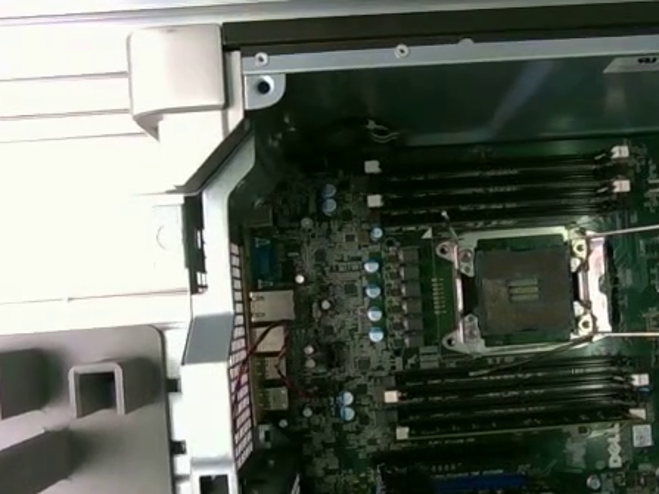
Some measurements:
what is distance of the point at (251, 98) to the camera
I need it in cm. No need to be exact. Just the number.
22
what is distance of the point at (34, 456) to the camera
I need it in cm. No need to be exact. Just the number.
33
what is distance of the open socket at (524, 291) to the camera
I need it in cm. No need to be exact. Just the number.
35
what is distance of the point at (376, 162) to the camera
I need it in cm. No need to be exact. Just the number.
35
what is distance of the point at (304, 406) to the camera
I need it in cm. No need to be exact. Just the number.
34
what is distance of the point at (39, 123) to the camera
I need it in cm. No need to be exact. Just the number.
39
